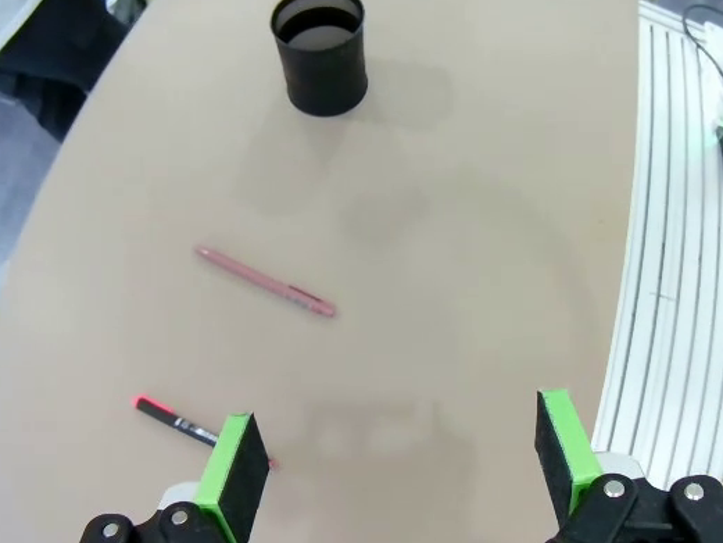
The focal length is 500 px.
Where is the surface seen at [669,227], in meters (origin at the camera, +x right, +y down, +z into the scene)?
(0.404, -0.059, 0.574)

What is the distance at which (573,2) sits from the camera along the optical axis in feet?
1.700

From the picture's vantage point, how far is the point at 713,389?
0.510 m

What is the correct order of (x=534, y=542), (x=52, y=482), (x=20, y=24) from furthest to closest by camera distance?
(x=20, y=24), (x=52, y=482), (x=534, y=542)

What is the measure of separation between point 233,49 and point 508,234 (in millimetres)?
357

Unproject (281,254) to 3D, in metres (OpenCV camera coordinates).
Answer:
(-0.072, -0.015, 0.444)

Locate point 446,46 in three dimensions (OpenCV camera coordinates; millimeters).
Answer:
(89, -243, 501)

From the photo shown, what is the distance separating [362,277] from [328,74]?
0.181 meters

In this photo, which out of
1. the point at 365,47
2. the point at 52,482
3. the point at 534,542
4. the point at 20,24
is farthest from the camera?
the point at 20,24

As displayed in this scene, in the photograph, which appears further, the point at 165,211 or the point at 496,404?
the point at 165,211

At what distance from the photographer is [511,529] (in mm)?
366

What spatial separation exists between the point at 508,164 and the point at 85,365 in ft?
1.465

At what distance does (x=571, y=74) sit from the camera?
0.486 m

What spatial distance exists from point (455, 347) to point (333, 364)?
0.103 metres

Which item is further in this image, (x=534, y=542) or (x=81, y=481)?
(x=81, y=481)

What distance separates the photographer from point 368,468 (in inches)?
15.31

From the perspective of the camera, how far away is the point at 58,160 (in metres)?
0.488

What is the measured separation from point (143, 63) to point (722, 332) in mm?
790

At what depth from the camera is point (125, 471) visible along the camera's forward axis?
1.294ft

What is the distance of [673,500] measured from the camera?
81mm

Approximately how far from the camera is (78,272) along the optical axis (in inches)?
17.68

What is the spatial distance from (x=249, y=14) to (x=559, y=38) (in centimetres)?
36.1

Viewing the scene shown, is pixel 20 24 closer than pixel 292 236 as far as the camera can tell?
No
